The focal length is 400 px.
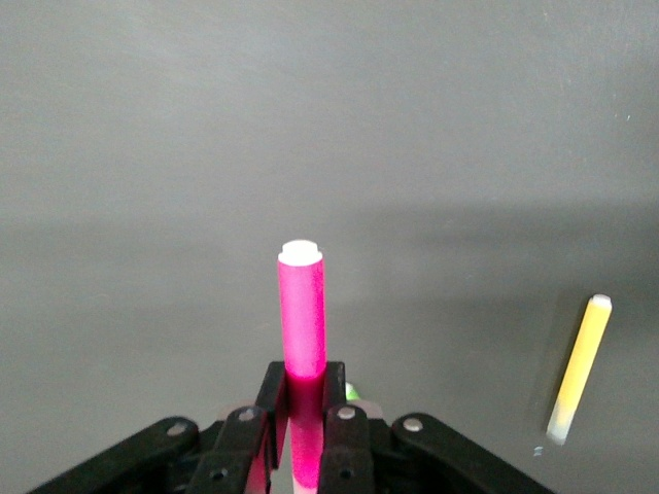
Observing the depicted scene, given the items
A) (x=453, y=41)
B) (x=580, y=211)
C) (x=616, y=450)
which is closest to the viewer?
(x=453, y=41)

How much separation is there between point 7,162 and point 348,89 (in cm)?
25.7

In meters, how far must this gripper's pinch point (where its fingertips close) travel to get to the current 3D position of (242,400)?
0.212

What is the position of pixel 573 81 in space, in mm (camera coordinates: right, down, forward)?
(159, -112, 262)

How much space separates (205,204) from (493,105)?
216 mm

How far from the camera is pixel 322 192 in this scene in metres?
0.292

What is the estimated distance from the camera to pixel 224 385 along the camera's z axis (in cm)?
34.8

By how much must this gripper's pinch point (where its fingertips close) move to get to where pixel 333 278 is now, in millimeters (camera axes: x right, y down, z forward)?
(11, -41, 148)

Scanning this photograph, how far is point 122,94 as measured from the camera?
276mm

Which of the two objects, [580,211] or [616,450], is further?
[616,450]

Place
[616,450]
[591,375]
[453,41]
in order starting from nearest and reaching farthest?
[453,41], [591,375], [616,450]

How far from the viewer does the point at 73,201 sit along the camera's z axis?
30.2 cm

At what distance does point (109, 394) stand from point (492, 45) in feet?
1.359

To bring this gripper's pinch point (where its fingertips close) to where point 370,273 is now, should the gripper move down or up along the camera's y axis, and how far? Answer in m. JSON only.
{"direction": "up", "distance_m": 0.045}

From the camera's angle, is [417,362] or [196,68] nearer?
[196,68]

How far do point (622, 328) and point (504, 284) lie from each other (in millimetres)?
105

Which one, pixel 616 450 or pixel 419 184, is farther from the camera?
pixel 616 450

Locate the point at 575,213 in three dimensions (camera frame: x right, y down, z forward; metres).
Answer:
(0.177, -0.028, 0.288)

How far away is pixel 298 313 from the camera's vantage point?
13.7 cm

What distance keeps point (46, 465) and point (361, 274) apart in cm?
36.3

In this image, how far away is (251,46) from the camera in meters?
0.264

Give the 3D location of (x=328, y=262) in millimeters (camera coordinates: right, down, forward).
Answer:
(-3, 9, 309)

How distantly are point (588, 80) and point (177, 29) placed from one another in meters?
0.274

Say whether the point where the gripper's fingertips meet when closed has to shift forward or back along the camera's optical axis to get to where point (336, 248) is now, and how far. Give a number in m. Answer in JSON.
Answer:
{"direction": "forward", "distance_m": 0.141}

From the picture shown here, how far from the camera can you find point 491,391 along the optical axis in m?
0.338

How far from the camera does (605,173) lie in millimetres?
279

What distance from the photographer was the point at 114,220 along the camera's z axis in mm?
305
